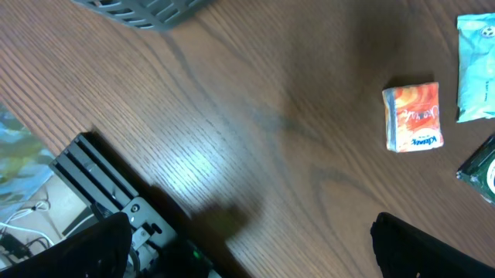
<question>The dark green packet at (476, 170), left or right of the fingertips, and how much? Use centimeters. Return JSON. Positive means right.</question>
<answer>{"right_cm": 26.3}</answer>
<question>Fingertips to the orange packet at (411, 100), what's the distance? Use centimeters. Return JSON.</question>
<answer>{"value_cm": 25.9}</answer>
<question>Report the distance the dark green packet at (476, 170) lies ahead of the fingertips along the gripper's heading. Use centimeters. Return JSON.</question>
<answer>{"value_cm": 17.2}</answer>
